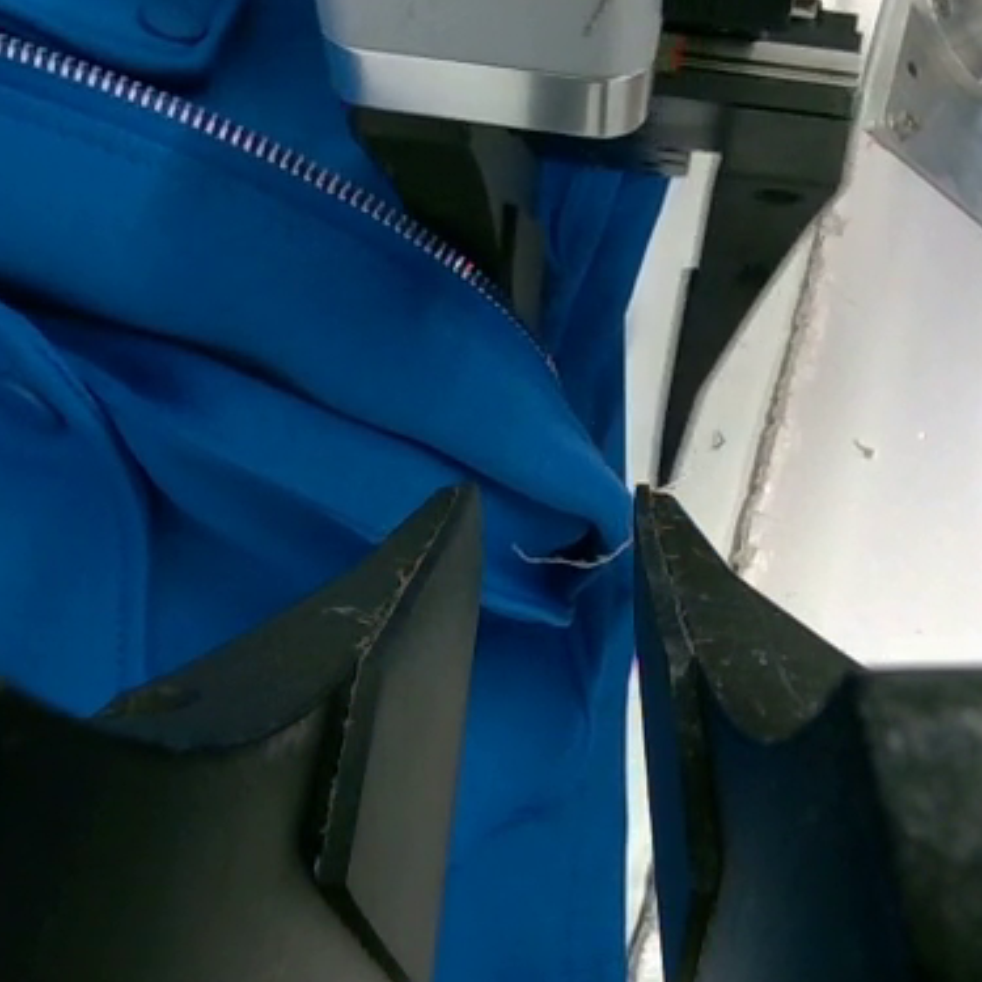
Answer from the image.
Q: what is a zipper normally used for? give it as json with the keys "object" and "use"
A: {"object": "zipper", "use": "fastening two edges of fabric together"}
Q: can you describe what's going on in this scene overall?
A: two dark gripper fingers reach in from the bottom of the view, on either side of a folded edge of blue cloth with a loose thread. behind them, a grey and silver piece of machinery with a black lower part is up against the cloth. there's a pale, scuffed surface off to the right.
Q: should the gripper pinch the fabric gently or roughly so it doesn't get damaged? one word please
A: gently
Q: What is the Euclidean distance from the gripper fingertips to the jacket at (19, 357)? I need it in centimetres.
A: 11.7
